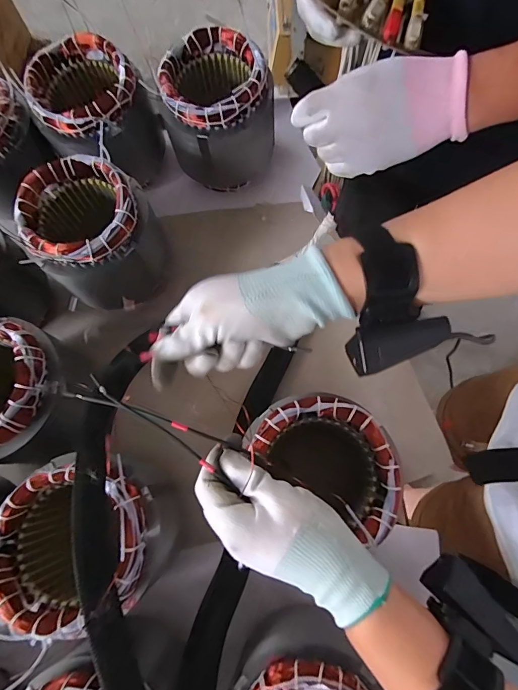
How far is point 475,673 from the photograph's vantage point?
0.755ft

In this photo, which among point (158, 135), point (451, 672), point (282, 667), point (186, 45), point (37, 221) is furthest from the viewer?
point (158, 135)

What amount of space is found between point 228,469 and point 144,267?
30.0 centimetres

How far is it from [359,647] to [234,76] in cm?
67.3

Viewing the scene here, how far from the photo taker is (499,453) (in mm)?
376

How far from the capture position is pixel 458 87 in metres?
0.337

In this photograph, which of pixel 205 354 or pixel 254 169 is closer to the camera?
pixel 205 354

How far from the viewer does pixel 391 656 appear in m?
0.245

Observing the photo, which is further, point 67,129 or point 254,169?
point 254,169

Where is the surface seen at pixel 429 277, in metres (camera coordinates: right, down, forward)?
(0.114, -0.045, 0.258)

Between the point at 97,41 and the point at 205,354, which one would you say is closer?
the point at 205,354

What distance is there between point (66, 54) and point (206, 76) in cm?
18.7

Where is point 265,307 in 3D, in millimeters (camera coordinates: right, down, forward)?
(4, -26, 263)

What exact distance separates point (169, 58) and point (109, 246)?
0.924 ft

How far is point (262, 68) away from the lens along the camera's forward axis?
19.41 inches

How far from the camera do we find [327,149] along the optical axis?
0.378 metres

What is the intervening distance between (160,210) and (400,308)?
0.520 metres

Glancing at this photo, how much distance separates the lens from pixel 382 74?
1.099 ft

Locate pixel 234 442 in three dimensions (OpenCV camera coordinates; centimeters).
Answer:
(-2.0, 7.8, 30.3)

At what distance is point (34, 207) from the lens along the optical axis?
0.463 metres

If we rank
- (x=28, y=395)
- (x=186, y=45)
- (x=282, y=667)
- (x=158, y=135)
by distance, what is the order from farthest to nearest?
(x=158, y=135), (x=186, y=45), (x=28, y=395), (x=282, y=667)

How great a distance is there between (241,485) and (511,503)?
0.963 feet

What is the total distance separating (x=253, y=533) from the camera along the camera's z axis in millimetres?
263
